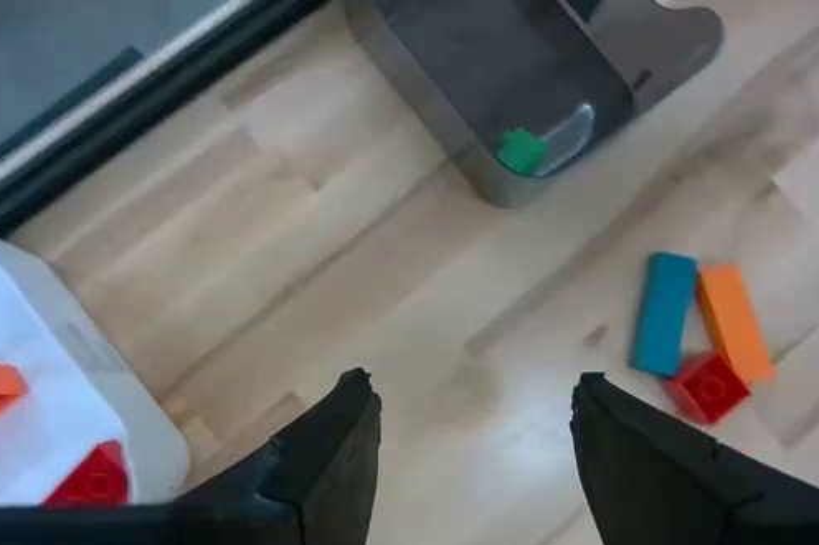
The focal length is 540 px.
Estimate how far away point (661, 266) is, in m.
0.321
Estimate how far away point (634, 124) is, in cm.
34.5
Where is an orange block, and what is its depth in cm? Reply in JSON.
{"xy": [733, 331], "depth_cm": 31.6}
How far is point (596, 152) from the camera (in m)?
0.341
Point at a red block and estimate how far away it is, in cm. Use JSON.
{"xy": [709, 390], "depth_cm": 30.8}
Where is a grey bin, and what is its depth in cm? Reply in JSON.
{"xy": [525, 75], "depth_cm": 34.7}
